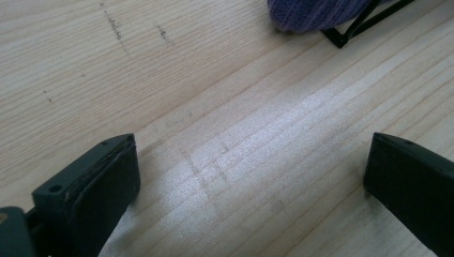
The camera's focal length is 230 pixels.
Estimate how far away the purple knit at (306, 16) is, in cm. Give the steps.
True size ≈ 4.0 cm
Edge pixels: (270, 16), (356, 16)
Apparent size = 356 − 270 = 86 px
Distance from the camera = focal length × true size ÷ apparent size = 230 × 4.0 ÷ 86 = 10.7 cm
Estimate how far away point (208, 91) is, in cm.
11.3
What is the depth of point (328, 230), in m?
0.091
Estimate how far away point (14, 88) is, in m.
0.115
